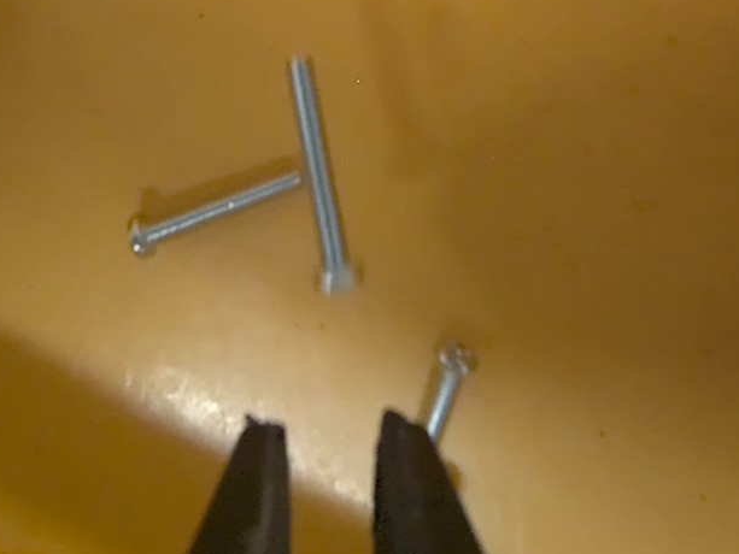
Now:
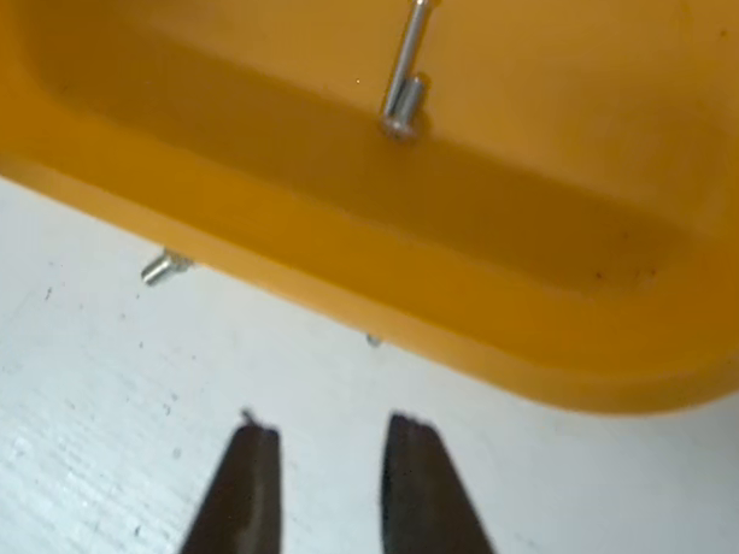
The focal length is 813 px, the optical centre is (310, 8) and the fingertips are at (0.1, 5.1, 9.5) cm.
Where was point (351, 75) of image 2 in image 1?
[336, 455]
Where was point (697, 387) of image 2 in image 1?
out of view
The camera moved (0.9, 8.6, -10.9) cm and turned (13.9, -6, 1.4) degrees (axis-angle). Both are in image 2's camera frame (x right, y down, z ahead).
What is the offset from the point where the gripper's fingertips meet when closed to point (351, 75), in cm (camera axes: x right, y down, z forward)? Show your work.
In image 1: (336, 455)
Lens distortion: small
With the camera's turn undone = (336, 455) rotated by (-13.9, 6, -1.4) degrees = (452, 764)
Disparity in y = 764 - 75 = 689 px
Pixels from centre = 764 - 8 = 756 px
Depth = (focal length * move down - pixels from centre * move ahead) / disparity = (813 * 8.6 - 756 * (-10.9)) / 689 = (6991.8 - (-8240.4)) / 689 = 15232.2 / 689 = 22.1 cm
Right of the camera = (x - centre x) * depth / focal length = (351 - 310) * 22.1 / 813 = 1.1 cm
Down from the camera = (y - centre y) * depth / focal length = (75 - 8) * 22.1 / 813 = 1.8 cm
From the fingertips = (right, down, depth) - fingertips = (1.1, 1.8, 22.1) - (0.1, 5.1, 9.5) = (1.0, -3.3, 12.6) cm
Would closing now pinch that exact spot? no
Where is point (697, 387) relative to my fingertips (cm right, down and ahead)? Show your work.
In image 1: out of view, so can't triangulate
Depth ≈ 13.3 cm
Right of the camera ≈ 6.3 cm
Down from the camera ≈ 5.8 cm
From the fingertips = (right, down, depth) - fingertips = (6.3, 5.8, 13.3) - (0.1, 5.1, 9.5) = (6.2, 0.7, 3.8) cm
Would closing now pinch that exact spot? no
